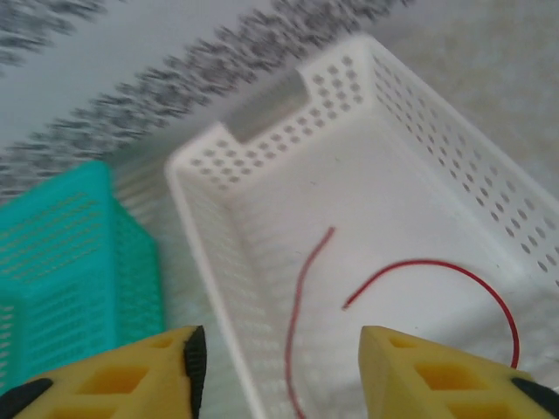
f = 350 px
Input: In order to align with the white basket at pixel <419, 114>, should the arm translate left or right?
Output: Right.
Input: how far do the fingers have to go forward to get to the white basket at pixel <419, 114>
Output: About 21.1 cm.
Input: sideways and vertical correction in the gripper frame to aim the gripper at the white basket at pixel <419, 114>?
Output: Right: 11.2 cm and up: 2.4 cm.
